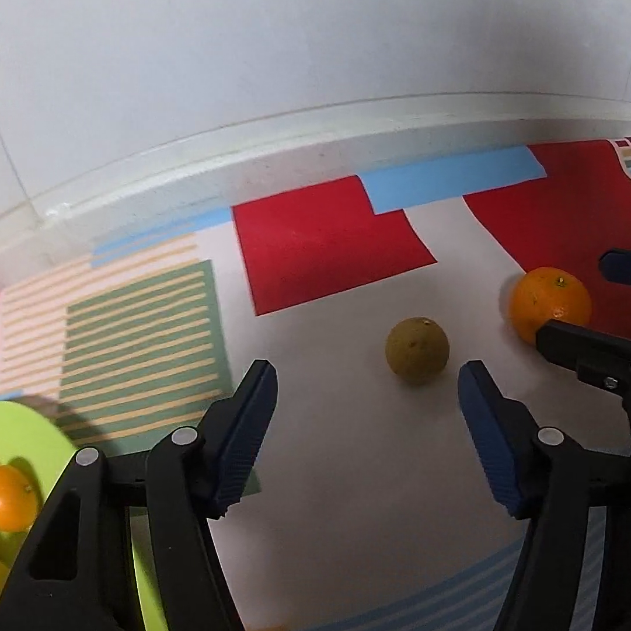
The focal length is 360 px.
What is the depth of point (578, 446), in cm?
6.7
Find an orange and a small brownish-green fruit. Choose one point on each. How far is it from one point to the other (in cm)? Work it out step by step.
Orange: at (546, 295), depth ~ 15.0 cm
Small brownish-green fruit: at (416, 345), depth ~ 14.2 cm
Difference across the image ~ 6.5 cm
Depth difference = 15.0 - 14.2 = 0.8 cm
Straight-line distance = sqrt(difference across the image**2 + depth difference**2) = sqrt(6.5**2 + 0.8**2) = 6.5 cm
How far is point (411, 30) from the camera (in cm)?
20.3
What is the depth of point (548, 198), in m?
0.248
